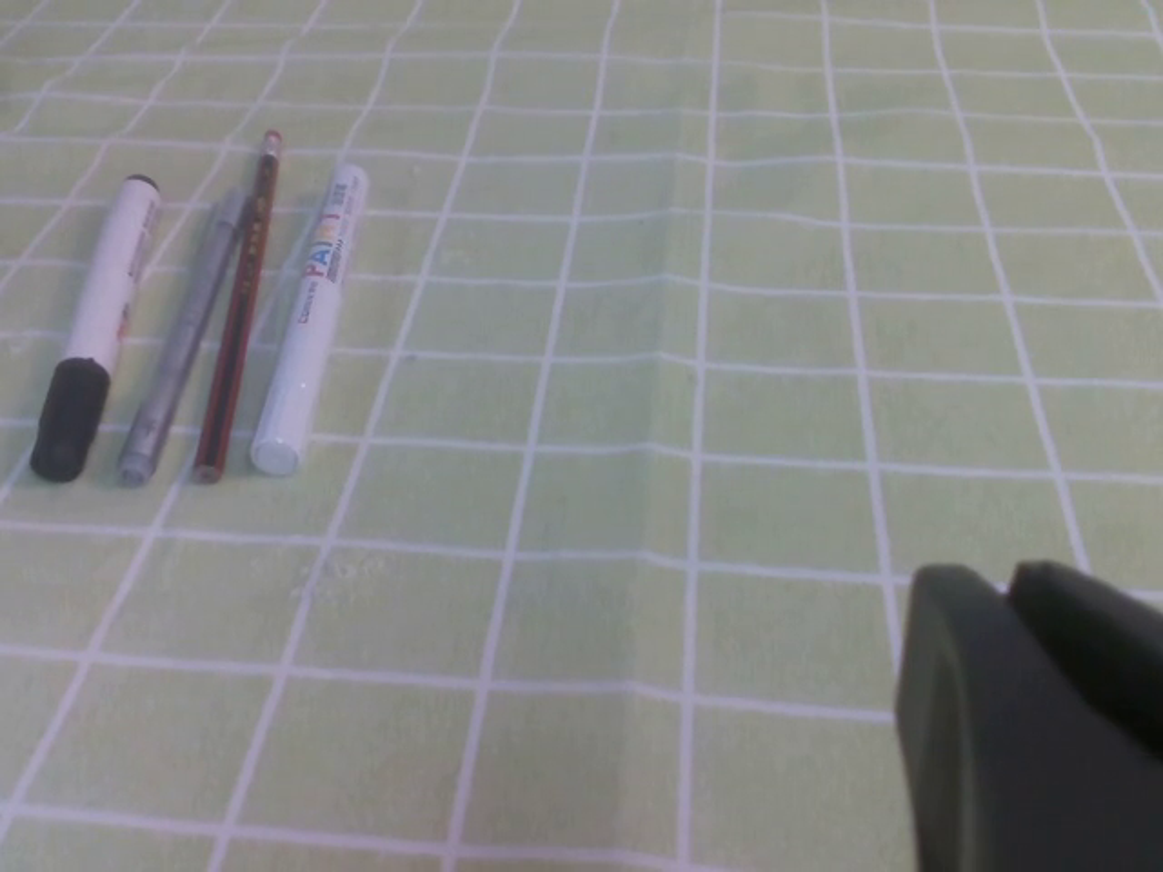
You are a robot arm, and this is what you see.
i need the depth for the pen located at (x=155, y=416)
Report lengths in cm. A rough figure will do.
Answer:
32 centimeters
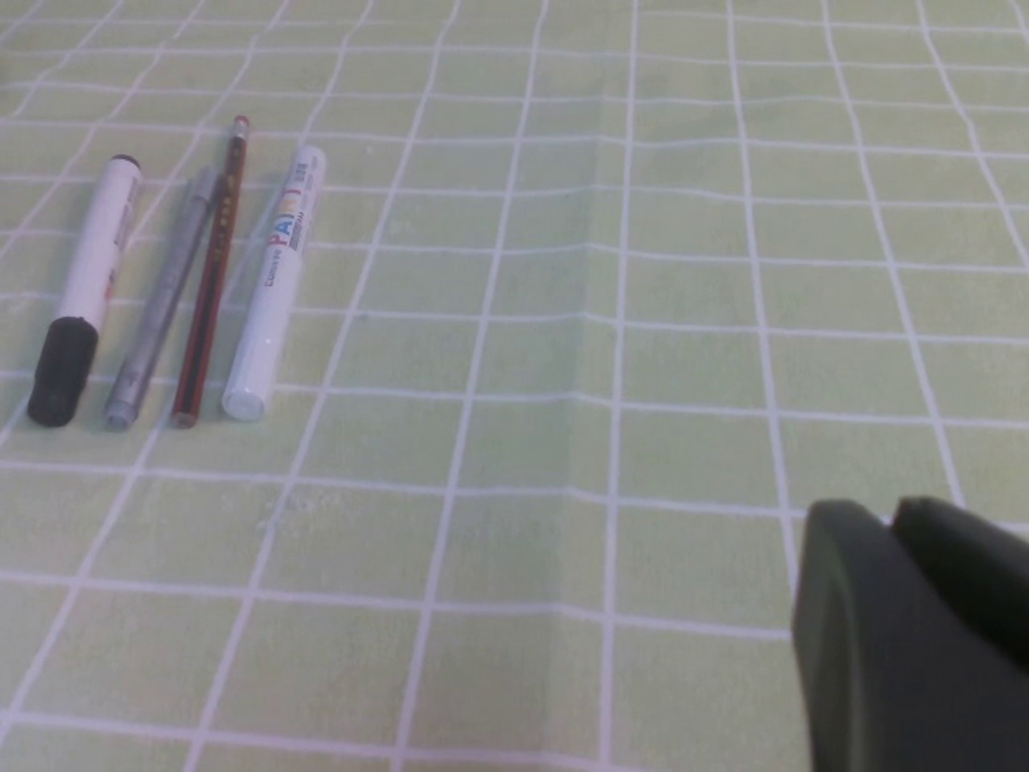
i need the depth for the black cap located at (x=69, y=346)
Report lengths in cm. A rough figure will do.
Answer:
32 centimeters
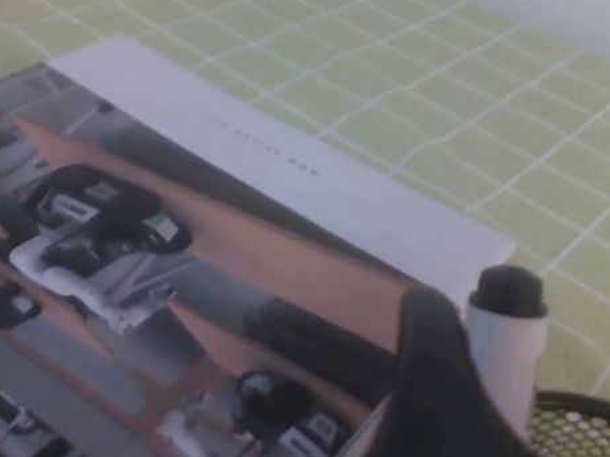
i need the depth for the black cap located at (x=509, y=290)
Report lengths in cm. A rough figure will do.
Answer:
17 centimeters
